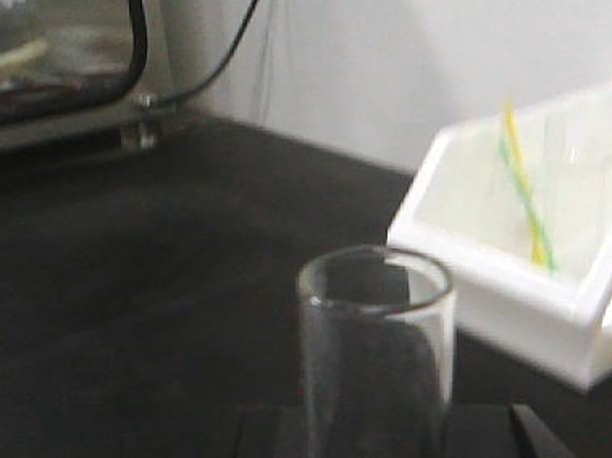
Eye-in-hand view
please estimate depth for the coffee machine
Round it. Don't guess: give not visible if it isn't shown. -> not visible
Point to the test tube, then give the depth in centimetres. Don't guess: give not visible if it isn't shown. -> (377, 374), 10 centimeters
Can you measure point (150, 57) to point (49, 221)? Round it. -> 25 centimeters
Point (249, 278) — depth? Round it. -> 65 centimeters
